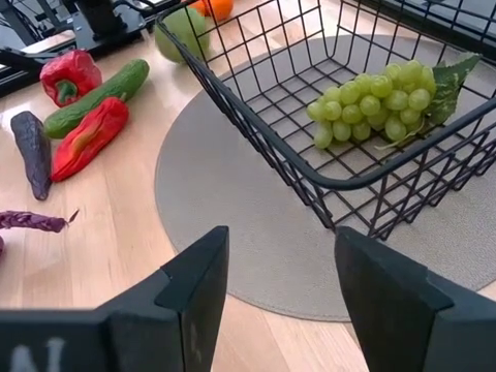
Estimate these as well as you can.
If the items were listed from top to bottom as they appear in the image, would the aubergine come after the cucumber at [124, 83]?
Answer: yes
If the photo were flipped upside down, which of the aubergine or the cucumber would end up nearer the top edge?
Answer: the aubergine
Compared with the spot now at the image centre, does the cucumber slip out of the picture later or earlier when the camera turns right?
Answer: earlier
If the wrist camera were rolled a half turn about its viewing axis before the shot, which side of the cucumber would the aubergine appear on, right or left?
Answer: right
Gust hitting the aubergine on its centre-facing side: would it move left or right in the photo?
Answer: left
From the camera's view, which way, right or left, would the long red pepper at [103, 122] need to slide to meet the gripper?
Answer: right
